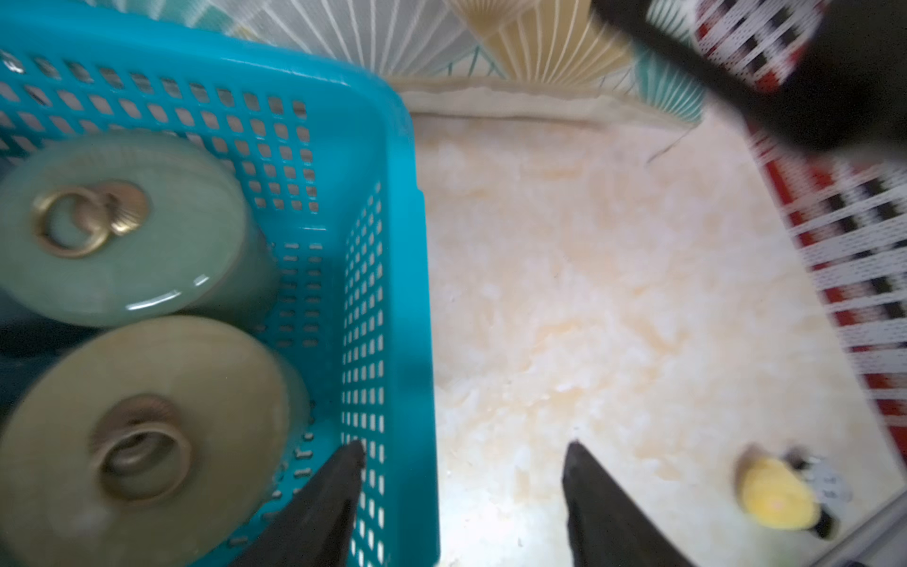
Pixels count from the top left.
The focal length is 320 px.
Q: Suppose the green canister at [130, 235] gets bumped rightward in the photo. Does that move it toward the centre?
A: yes
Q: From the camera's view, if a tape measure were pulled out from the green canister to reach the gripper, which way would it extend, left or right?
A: right
